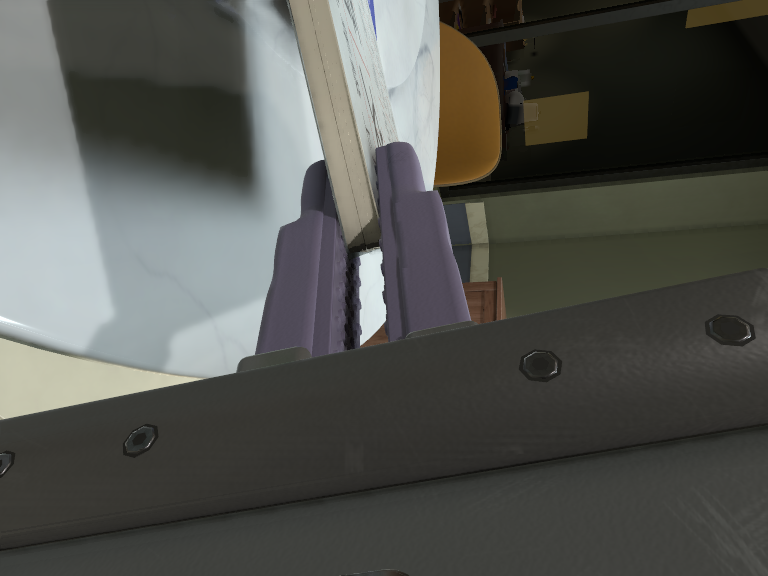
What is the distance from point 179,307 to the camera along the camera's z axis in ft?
0.909

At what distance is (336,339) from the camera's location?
95 mm

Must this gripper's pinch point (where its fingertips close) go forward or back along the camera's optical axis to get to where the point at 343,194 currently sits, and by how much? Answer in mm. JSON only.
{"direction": "back", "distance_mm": 31}

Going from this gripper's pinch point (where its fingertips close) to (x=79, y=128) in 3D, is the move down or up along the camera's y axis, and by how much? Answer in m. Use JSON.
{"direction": "up", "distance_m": 0.037}

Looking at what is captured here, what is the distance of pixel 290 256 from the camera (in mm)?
112

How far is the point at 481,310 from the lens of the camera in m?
2.278

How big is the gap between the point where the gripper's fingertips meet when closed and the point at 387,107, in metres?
0.167

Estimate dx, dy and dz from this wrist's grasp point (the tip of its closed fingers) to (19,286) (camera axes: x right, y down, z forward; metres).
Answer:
(-0.129, 0.030, 0.042)

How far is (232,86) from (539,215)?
279.1 centimetres

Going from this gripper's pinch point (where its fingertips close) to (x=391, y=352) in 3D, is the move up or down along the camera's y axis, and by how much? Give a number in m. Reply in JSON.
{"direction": "down", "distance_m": 0.039}

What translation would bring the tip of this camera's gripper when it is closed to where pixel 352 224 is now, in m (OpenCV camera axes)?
(-0.002, 0.016, -0.030)

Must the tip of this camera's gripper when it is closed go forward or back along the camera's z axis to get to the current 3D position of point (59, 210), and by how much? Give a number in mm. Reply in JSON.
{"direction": "forward", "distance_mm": 60}

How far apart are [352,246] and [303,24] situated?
50 millimetres

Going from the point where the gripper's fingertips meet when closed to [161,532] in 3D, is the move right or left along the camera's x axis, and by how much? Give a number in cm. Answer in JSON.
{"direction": "left", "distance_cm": 1.9}

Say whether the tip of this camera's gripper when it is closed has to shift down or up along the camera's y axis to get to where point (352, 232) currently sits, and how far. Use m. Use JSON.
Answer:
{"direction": "down", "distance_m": 0.018}

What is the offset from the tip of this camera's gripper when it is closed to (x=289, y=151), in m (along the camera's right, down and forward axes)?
(-0.070, -0.078, 0.265)

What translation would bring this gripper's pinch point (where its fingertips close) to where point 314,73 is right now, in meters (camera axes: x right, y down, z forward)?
(-0.011, -0.018, -0.033)

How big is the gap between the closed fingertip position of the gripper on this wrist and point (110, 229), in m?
0.146

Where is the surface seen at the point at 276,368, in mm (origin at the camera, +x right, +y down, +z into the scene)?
(-14, 11, 70)

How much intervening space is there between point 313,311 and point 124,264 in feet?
0.595
